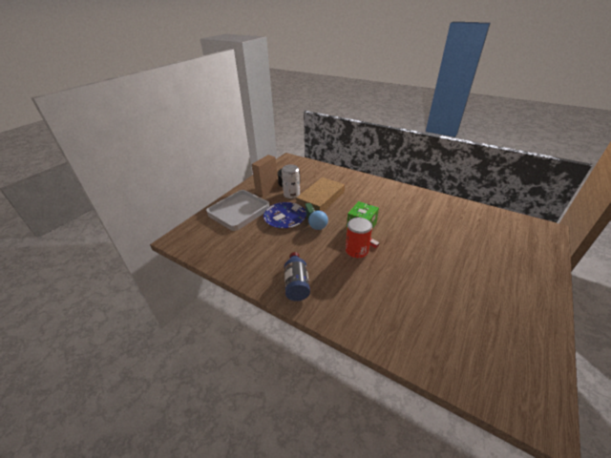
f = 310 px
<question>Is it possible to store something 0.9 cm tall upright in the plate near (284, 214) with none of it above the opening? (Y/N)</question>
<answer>Y</answer>
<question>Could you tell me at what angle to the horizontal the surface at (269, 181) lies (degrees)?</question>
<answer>Roughly 90 degrees</answer>
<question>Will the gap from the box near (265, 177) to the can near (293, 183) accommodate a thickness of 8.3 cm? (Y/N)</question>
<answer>N</answer>
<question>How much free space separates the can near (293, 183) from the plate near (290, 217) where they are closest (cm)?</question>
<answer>Roughly 4.8 cm</answer>
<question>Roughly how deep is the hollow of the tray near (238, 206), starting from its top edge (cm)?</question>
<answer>Roughly 1.7 cm</answer>
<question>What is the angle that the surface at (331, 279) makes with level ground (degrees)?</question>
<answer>Roughly 0 degrees</answer>
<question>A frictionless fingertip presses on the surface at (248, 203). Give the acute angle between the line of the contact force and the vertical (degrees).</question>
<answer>Roughly 1 degree</answer>
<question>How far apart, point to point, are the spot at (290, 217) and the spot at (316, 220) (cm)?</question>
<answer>Roughly 13.6 cm</answer>
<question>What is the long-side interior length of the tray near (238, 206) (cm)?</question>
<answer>Roughly 17.3 cm</answer>
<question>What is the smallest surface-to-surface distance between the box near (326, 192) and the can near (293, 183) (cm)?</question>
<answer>Roughly 3.0 cm</answer>
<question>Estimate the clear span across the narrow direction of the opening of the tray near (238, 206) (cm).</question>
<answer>Roughly 15.3 cm</answer>
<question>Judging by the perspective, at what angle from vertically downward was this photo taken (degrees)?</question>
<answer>Roughly 51 degrees</answer>
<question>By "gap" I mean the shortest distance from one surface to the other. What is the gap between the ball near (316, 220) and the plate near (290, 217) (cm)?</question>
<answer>Roughly 2.5 cm</answer>
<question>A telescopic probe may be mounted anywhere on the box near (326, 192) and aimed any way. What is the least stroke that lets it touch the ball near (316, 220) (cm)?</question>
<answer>Roughly 4.3 cm</answer>
